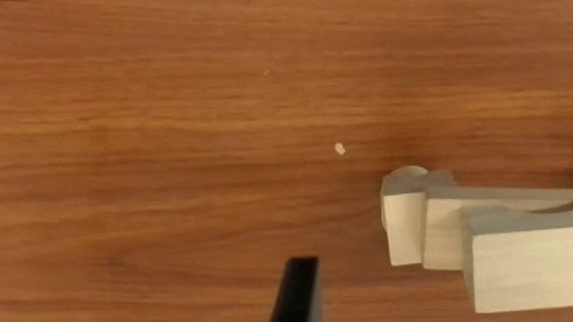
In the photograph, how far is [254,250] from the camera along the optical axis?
370 millimetres

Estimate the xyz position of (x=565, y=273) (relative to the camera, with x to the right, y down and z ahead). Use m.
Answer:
(0.106, 0.043, 0.247)

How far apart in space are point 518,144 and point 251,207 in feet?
0.46

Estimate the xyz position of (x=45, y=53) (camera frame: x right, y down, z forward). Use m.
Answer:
(-0.111, -0.050, 0.349)

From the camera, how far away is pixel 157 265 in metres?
0.38

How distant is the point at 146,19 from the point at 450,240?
175 mm

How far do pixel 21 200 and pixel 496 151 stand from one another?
0.798 feet

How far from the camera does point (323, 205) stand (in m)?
0.36

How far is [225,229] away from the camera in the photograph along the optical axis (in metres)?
0.37

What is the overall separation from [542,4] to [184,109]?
18.0 centimetres

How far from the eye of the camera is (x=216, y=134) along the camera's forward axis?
35.3 cm

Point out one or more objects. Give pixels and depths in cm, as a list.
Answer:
- pale fleck [339, 148]: 34.8 cm

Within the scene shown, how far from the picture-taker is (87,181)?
36.8 centimetres

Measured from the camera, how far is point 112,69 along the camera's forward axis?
1.143 ft

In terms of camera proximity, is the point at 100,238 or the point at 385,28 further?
the point at 100,238

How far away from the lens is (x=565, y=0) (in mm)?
311
